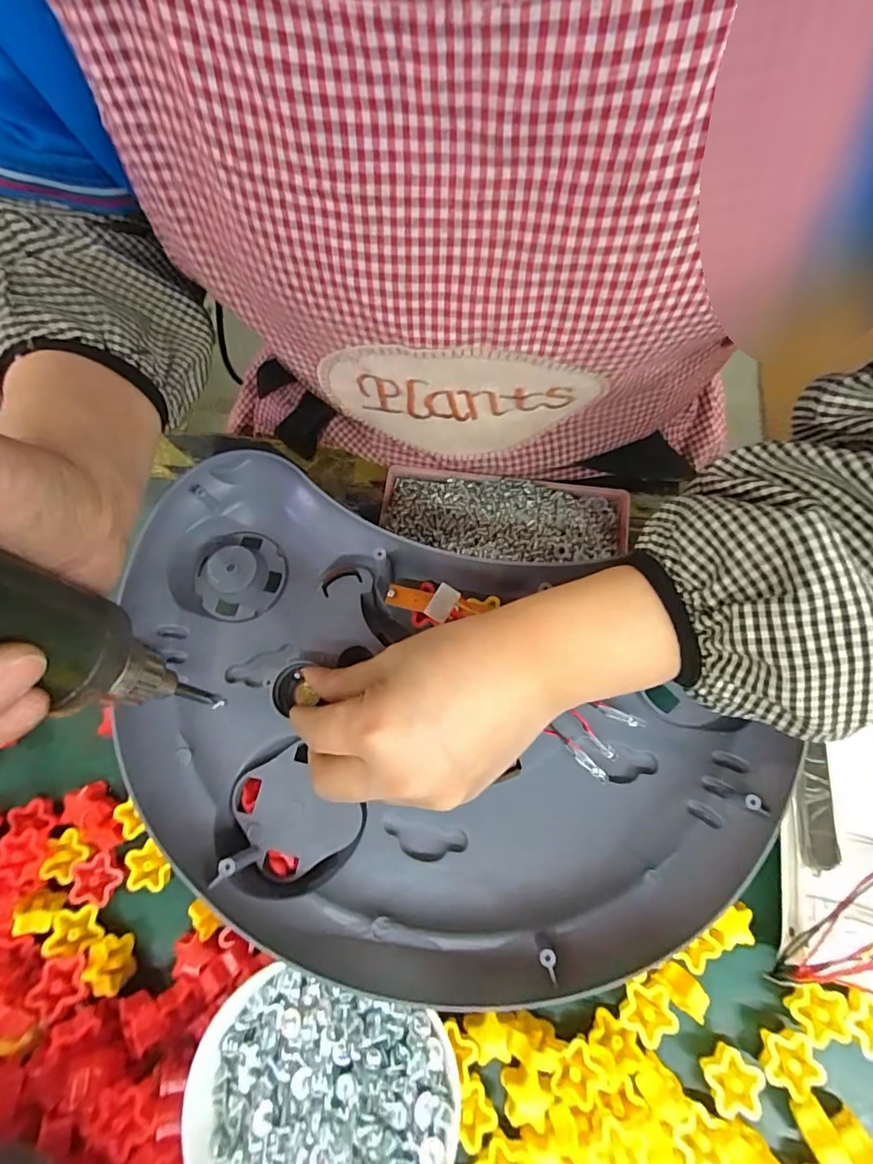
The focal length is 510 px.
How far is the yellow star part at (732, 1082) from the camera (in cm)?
24.5
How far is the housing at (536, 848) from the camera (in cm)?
25.6
